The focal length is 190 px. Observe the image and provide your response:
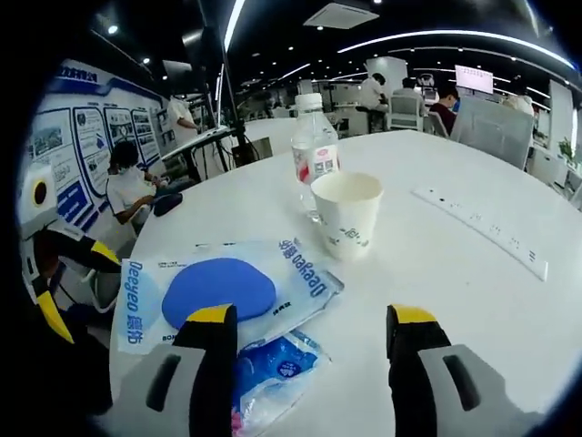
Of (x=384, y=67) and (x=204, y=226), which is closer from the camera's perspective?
(x=204, y=226)

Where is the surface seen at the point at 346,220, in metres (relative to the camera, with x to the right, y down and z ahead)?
(0.038, -0.002, 0.182)

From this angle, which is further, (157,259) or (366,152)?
(366,152)

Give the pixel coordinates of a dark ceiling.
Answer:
[273,27]

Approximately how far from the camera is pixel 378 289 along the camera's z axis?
17.9cm

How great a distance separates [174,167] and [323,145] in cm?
415.2

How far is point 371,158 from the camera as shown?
48.6 centimetres

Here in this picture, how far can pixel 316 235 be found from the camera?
0.264 m

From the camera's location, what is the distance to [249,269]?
18.6 centimetres

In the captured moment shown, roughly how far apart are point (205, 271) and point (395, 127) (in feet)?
9.357

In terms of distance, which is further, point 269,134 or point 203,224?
point 269,134

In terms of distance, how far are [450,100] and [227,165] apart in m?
2.275

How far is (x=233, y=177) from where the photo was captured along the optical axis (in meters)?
0.530

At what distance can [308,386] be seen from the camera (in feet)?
0.366

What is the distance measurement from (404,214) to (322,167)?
147 millimetres

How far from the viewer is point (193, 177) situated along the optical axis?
1835mm

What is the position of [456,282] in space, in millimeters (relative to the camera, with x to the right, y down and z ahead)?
(165, 67, 159)

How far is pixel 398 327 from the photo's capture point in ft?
0.259
